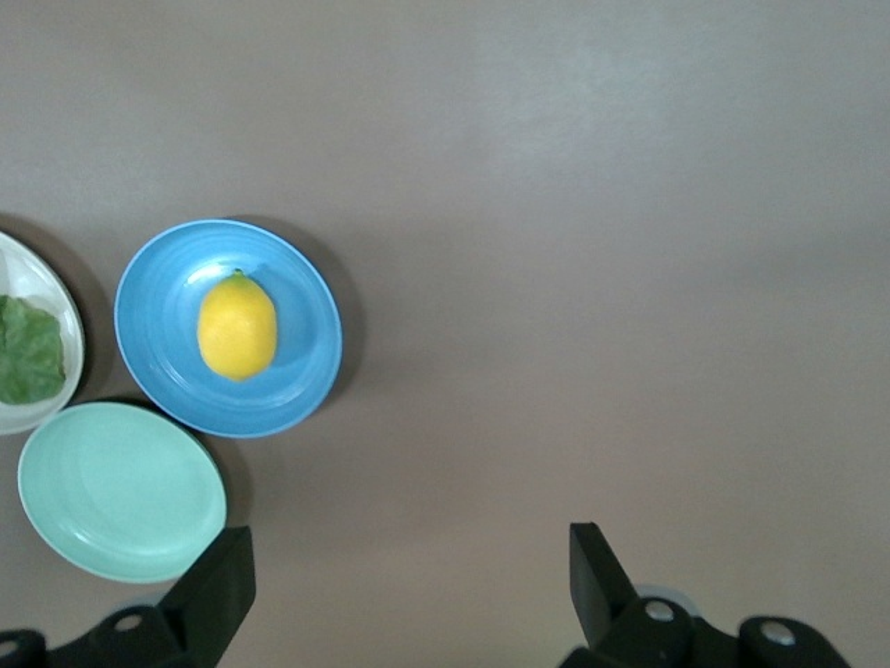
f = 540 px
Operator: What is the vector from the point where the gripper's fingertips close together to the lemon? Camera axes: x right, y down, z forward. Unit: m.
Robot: (-0.157, -0.068, 0.262)
